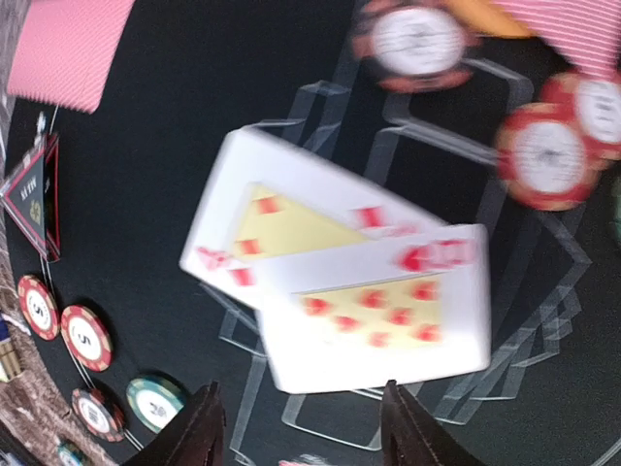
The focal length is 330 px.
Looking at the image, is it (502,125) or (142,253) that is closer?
(502,125)

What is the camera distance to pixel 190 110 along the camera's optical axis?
0.12 m

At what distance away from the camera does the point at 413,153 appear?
0.11m

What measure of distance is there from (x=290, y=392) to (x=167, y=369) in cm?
6.4

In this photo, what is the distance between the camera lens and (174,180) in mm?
131

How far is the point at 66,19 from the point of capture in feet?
0.42

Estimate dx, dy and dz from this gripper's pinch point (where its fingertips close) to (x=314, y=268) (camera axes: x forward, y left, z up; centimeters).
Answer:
(3.2, -0.5, 3.9)

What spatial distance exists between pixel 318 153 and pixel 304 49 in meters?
0.04

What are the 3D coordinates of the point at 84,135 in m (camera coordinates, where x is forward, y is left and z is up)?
(0.137, 0.108, 0.049)

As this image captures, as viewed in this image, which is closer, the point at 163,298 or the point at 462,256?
the point at 462,256

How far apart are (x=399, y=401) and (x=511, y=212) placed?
0.08m

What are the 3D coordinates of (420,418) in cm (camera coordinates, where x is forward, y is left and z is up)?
(7.0, -3.0, -4.6)

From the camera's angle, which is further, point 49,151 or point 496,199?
point 49,151

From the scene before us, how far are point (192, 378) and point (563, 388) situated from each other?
18.3 centimetres

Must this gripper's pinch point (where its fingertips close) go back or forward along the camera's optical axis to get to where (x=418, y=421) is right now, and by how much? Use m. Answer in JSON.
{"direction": "back", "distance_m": 0.024}

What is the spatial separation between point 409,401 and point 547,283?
0.266 feet

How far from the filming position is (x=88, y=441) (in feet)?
0.62

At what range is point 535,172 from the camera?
99 mm

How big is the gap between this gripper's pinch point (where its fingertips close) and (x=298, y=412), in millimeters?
56

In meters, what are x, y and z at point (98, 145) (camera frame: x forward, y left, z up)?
(0.136, 0.098, 0.043)

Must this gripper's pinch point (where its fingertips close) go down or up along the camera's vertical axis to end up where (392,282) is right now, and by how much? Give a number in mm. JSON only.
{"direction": "up", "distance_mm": 33}

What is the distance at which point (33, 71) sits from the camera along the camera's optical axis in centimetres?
13.8

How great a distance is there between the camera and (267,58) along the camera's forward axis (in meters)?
0.12

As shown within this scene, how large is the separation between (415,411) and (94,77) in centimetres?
18.9

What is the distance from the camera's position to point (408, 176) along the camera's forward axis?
114 millimetres
